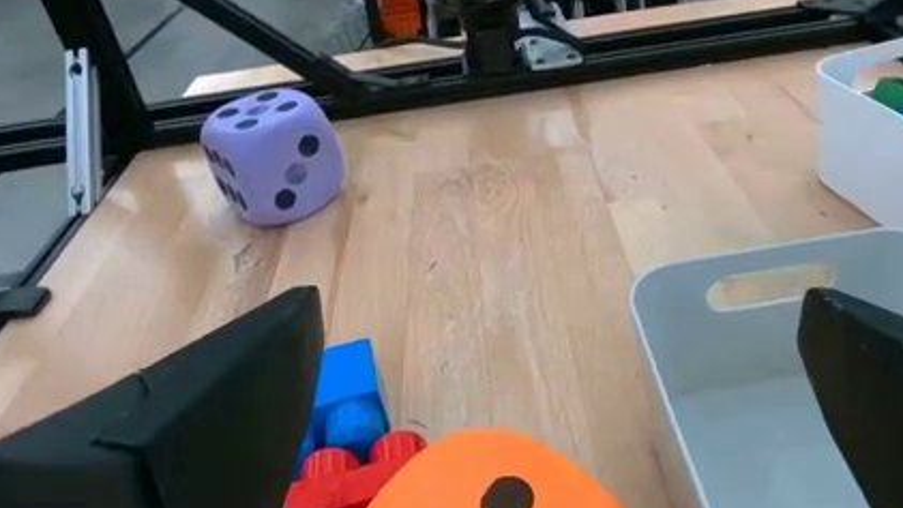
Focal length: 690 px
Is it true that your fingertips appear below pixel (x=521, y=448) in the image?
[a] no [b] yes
a
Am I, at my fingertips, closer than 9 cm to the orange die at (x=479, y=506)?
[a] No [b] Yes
a
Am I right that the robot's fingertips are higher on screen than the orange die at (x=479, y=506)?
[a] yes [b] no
a
